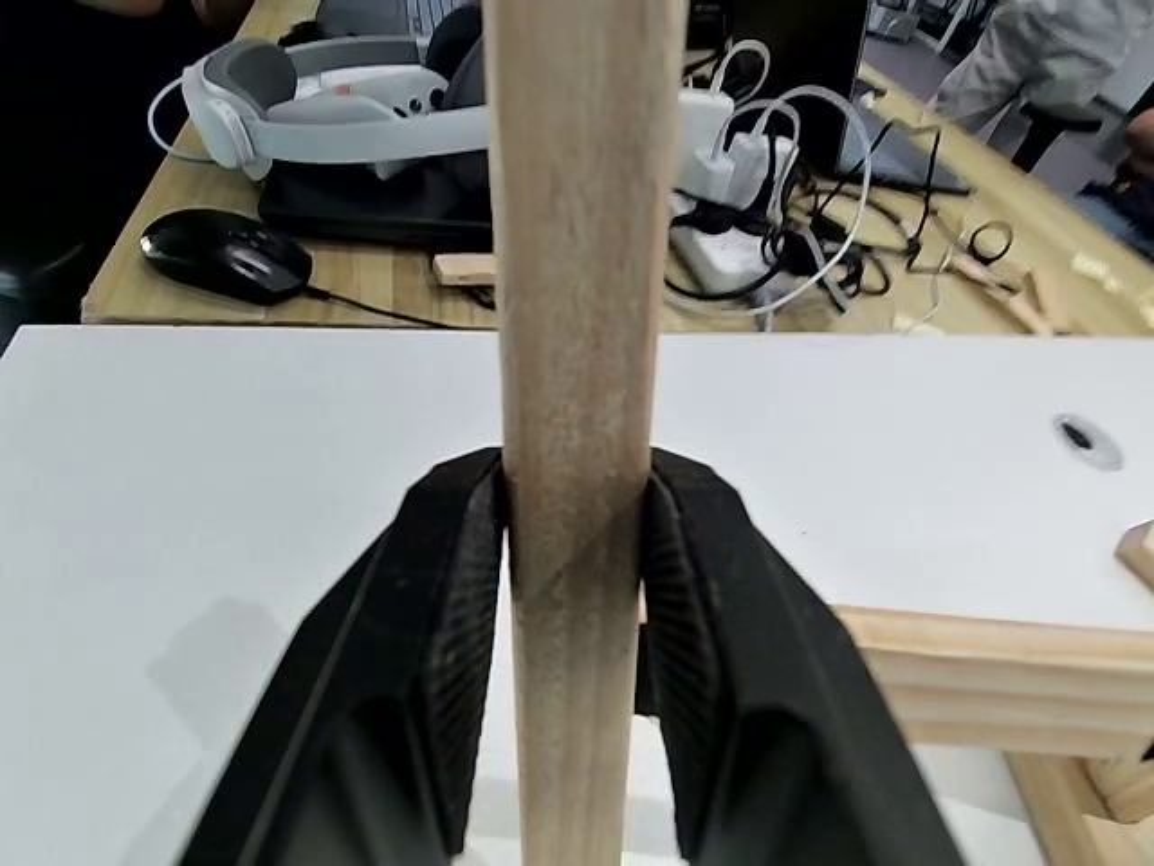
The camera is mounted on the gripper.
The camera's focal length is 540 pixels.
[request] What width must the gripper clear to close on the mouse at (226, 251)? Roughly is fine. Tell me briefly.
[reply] Measured across, the mouse at (226, 251) comes to 61 mm.
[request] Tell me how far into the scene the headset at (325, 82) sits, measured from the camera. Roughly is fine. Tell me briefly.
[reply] From the lens, the headset at (325, 82) is about 484 mm away.
